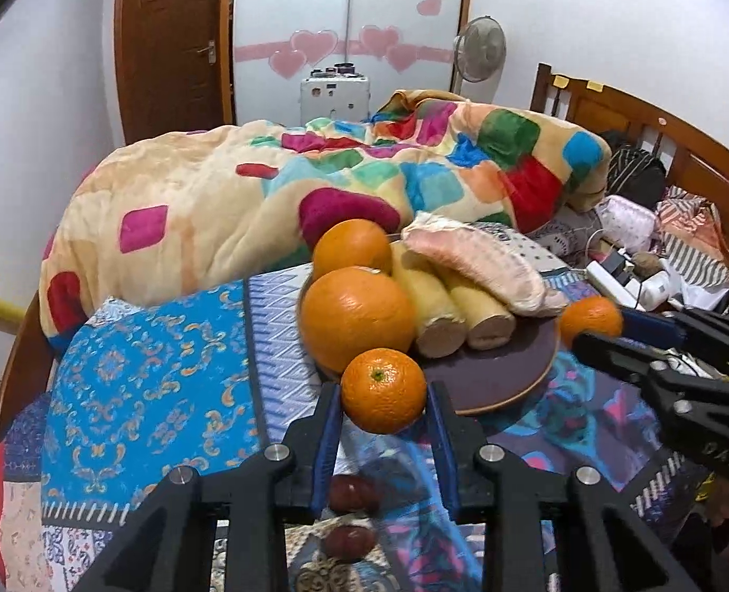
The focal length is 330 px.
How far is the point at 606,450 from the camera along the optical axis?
0.492ft

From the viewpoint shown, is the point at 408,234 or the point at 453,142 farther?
the point at 453,142

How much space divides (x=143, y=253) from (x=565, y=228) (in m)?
0.823

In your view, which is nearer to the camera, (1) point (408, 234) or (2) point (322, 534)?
(2) point (322, 534)

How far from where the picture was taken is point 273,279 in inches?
11.29

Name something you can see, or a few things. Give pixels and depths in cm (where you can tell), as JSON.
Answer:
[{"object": "wooden headboard", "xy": [664, 138]}, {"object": "small tangerine", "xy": [383, 390], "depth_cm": 10.8}, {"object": "dark plate", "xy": [496, 385], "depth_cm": 18.4}, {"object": "rumpled colourful blanket", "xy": [290, 191], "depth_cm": 43.8}]

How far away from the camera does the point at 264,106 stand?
1.653 m

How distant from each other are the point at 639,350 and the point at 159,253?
53.1cm

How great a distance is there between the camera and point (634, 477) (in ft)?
0.424

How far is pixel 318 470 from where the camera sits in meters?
0.073

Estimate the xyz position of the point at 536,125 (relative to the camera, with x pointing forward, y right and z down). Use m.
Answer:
(0.563, 0.367, -0.378)

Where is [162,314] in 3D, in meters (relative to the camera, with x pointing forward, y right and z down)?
(0.248, -0.180, 0.014)

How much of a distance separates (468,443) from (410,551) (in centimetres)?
9.1

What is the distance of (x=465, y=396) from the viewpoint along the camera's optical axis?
0.177 m

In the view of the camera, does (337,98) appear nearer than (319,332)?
No

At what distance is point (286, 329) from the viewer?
0.781 feet

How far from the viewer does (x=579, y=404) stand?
7.10 inches

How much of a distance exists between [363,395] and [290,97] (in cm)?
203.6
